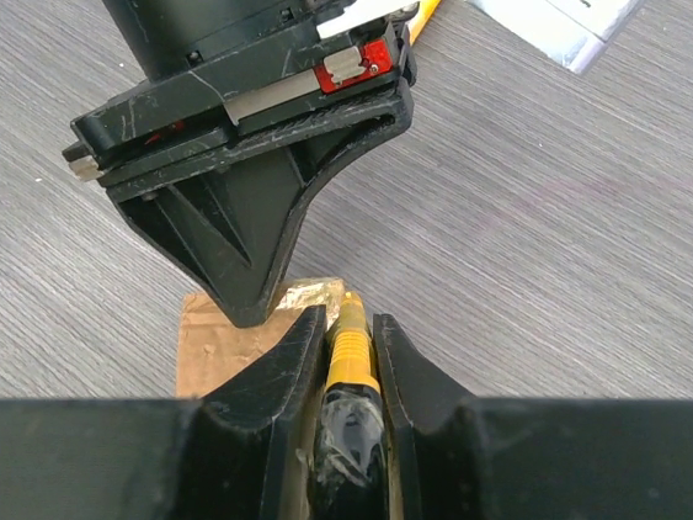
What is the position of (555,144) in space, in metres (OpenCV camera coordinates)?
(0.143, -0.079, 0.326)

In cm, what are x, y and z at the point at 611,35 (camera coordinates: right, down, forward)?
(6.4, -5.4, 11.4)

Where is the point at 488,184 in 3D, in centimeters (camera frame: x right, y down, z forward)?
(9.3, -5.0, 31.4)

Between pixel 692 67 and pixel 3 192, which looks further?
pixel 692 67

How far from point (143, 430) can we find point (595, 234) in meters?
0.321

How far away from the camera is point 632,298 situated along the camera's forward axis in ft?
0.939

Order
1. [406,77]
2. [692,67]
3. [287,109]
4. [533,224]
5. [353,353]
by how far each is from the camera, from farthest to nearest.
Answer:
[692,67] > [533,224] > [406,77] > [287,109] > [353,353]

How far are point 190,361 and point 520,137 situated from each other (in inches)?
10.12

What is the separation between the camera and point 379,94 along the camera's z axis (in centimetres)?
12.9

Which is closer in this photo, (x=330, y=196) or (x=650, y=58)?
(x=330, y=196)

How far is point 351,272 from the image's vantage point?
291mm

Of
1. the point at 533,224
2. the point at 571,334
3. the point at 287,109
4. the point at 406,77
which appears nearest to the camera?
the point at 287,109

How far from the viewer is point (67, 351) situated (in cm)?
27.3

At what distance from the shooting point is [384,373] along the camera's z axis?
95mm

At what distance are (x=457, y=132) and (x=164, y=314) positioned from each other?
0.730 feet

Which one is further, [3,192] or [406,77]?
[3,192]

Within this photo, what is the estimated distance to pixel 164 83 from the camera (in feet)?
0.414

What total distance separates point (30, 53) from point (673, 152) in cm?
46.0

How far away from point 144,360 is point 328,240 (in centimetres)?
12.6

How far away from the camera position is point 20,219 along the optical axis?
0.304 meters

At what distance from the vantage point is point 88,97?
1.109 ft

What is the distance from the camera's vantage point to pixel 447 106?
0.337 m

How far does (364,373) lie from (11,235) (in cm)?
29.4
